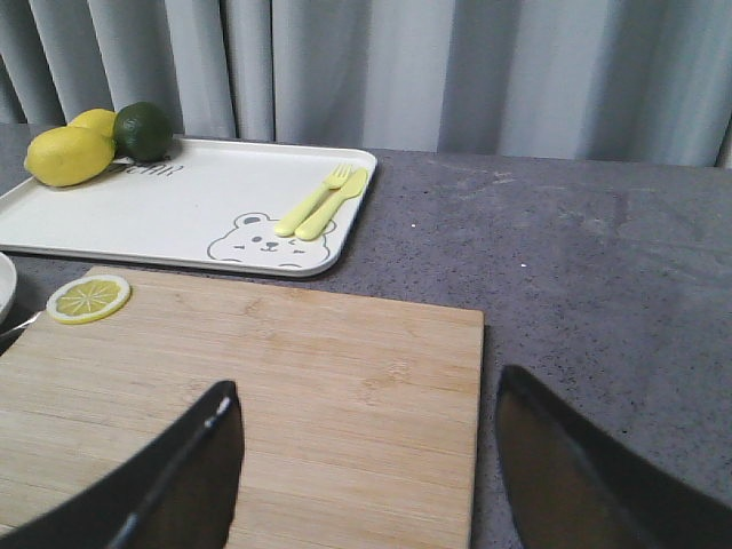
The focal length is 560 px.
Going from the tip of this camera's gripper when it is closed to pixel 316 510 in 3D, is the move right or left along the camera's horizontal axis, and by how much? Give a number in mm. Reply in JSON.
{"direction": "left", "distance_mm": 26}

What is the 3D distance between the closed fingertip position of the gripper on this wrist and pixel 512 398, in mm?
29

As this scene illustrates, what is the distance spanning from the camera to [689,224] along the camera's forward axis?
21.75 inches

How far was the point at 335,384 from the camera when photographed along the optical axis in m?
0.359

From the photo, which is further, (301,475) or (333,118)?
(333,118)

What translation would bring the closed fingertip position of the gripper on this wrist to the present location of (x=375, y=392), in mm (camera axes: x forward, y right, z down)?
(236, 5, 50)

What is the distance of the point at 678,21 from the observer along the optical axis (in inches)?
24.16

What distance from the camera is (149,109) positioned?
0.669 meters

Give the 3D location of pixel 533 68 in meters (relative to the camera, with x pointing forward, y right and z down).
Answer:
(0.668, 0.202, -0.228)

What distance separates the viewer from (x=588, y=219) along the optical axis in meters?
0.568

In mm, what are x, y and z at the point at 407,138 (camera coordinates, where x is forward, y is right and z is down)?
(747, 60, -162)

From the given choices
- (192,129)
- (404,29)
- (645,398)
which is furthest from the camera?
(192,129)

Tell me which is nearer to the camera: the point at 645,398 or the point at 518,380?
the point at 518,380

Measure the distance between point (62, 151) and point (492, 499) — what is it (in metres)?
0.551

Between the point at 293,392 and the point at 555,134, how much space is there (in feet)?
1.668

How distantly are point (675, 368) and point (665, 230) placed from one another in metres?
0.202

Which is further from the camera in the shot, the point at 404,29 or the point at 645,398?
the point at 404,29

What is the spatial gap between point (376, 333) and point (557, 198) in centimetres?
31.2

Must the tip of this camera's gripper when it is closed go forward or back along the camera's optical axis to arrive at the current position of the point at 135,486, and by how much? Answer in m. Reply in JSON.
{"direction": "back", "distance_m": 0.041}

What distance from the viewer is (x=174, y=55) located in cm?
74.1

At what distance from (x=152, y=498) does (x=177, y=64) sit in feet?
2.513

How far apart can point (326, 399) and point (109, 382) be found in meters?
0.141

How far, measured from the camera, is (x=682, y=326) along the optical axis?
0.426 meters

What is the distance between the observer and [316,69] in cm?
72.2

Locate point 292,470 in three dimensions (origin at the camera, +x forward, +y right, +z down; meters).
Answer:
(0.307, -0.038, 0.113)

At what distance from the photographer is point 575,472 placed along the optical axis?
0.076 m

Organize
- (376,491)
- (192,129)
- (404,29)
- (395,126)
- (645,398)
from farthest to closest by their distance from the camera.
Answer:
(192,129), (395,126), (404,29), (645,398), (376,491)
